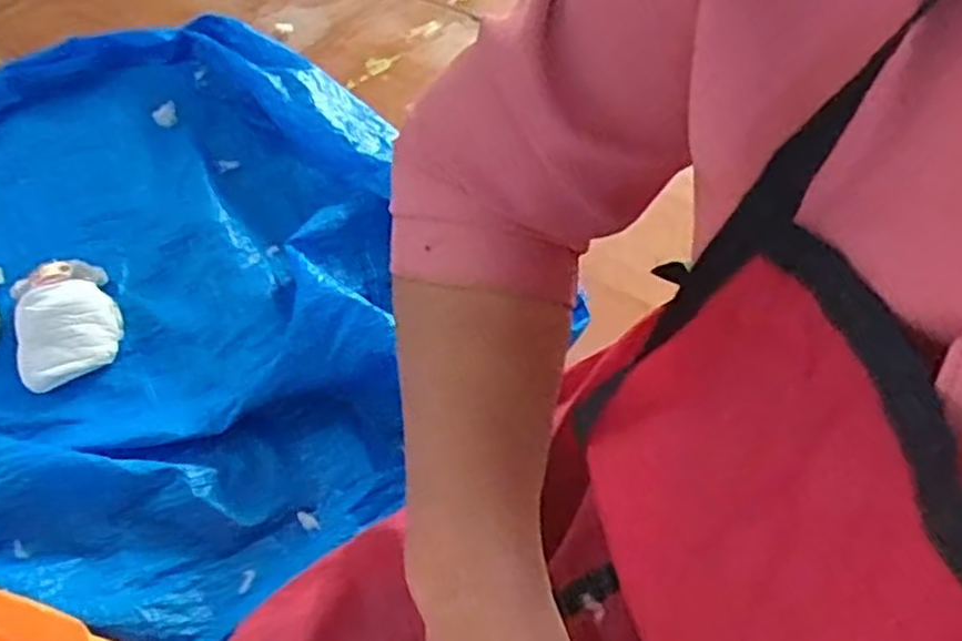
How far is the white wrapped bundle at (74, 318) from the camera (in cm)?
100.8
